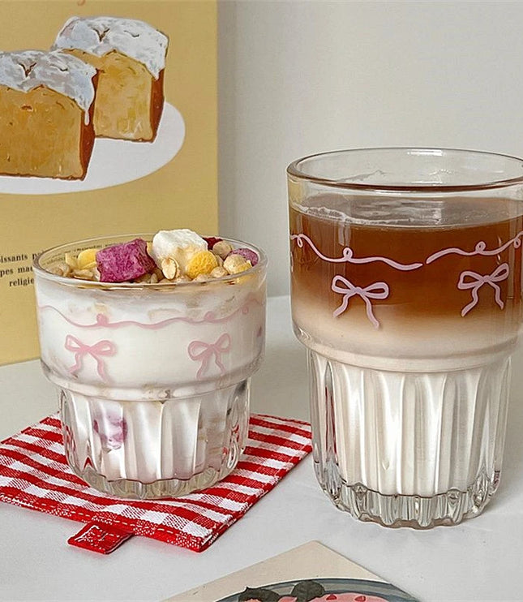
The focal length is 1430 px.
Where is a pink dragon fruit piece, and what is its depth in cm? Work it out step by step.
Pixel: (124, 261)
Edges: (98, 268), (148, 255)
Apparent size = sqrt((148 - 98)^2 + (268 - 255)^2) = 52 px
Actual size: about 1.9 cm
Depth = focal length * actual size / apparent size = 1430 * 1.9 / 52 = 52.2 cm
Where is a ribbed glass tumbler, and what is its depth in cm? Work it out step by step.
Pixel: (151, 373)
Edges: (95, 239), (199, 488)
Apparent size = sqrt((199 - 95)^2 + (488 - 239)^2) = 270 px
Actual size: about 9.8 cm
Depth = focal length * actual size / apparent size = 1430 * 9.8 / 270 = 51.9 cm
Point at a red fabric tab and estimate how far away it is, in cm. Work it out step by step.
Pixel: (99, 538)
Edges: (67, 539), (132, 535)
Apparent size = sqrt((132 - 67)^2 + (539 - 535)^2) = 65 px
Actual size: about 2.2 cm
Depth = focal length * actual size / apparent size = 1430 * 2.2 / 65 = 48.4 cm
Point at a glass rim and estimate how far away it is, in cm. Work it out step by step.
Pixel: (138, 285)
Edges: (32, 266), (266, 266)
Apparent size = 266 - 32 = 234 px
Actual size: about 8.4 cm
Depth = focal length * actual size / apparent size = 1430 * 8.4 / 234 = 51.3 cm
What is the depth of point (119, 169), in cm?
69.7
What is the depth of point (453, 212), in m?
0.478
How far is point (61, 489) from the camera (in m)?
0.530
